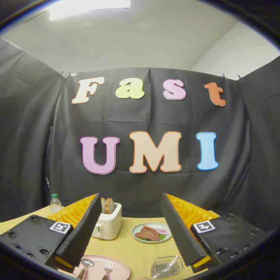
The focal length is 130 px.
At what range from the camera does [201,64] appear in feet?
4.634

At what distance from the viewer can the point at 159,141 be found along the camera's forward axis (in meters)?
0.838

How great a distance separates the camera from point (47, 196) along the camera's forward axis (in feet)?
2.426

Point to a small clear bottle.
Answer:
(55, 203)

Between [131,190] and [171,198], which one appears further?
[131,190]

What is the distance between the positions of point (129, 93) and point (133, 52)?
1192 millimetres

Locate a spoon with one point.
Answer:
(85, 265)

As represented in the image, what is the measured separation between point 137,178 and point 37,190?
31.65 inches

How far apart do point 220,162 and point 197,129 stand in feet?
1.025

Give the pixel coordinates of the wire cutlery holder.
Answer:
(166,267)

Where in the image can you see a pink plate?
[120,271]

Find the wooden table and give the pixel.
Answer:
(132,249)

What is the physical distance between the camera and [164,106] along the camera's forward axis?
90.4 cm

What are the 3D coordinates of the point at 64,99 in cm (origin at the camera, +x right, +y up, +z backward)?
(-68.3, 43.3, -96.8)

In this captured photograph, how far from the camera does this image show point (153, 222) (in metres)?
0.581

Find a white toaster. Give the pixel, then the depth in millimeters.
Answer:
[106,225], 377 millimeters

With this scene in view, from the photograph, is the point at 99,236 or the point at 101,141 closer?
the point at 99,236

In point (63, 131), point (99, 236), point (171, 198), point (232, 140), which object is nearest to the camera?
point (171, 198)

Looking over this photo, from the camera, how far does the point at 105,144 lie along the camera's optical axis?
852mm

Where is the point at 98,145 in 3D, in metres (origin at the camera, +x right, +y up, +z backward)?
(-0.288, -0.047, -0.853)

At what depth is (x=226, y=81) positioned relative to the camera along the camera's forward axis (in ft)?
2.772

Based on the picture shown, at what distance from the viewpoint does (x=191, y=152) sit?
798 mm

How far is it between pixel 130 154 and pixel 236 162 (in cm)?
76.9
